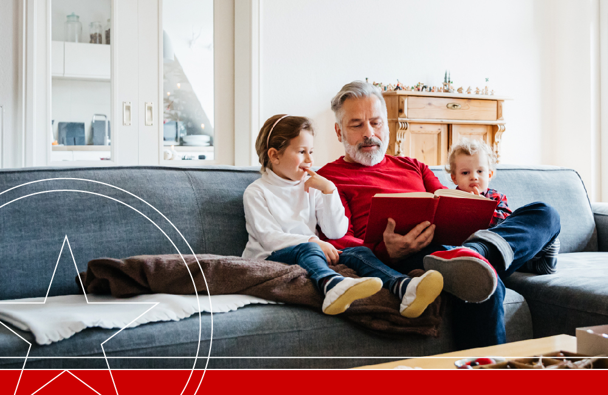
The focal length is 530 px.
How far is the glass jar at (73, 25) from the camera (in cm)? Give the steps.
Edge pixels: (72, 12), (72, 41)
True size ≈ 17.0 cm
Size in the image = 41 − 12 = 29 px
Distance = focal length × true size / size in the image = 530 × 17.0 / 29 = 310.7 cm
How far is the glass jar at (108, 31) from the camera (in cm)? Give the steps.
Edge pixels: (108, 18), (107, 44)
True size ≈ 15.0 cm
Size in the image = √((108 − 107)² + (44 − 18)²) = 26 px
Distance = focal length × true size / size in the image = 530 × 15.0 / 26 = 305.8 cm
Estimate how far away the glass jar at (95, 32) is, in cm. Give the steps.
Edge pixels: (96, 21), (96, 43)
True size ≈ 12.8 cm
Size in the image = 43 − 21 = 22 px
Distance = focal length × true size / size in the image = 530 × 12.8 / 22 = 308.4 cm
